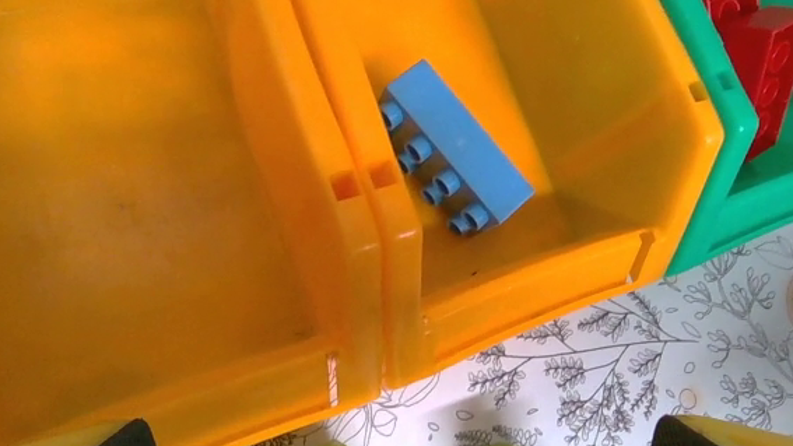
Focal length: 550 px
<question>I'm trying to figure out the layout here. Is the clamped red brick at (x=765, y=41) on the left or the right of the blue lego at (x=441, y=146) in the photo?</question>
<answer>Right</answer>
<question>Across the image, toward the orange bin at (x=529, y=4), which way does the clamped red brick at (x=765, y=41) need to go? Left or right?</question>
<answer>Left</answer>
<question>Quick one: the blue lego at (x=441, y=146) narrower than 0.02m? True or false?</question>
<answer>False</answer>
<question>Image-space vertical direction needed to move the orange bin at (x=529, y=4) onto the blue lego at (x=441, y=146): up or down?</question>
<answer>Down</answer>
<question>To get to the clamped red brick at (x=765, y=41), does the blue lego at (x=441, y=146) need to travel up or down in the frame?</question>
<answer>Up</answer>
